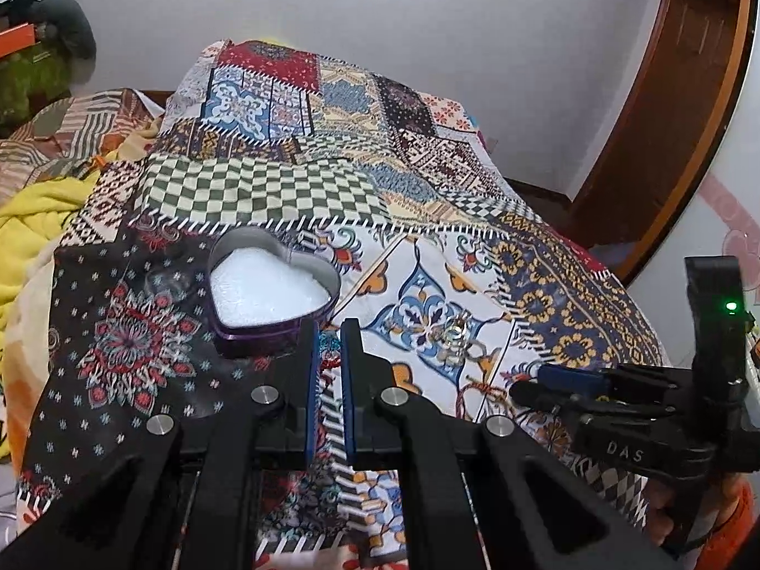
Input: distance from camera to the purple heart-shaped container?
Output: approx. 0.211 meters
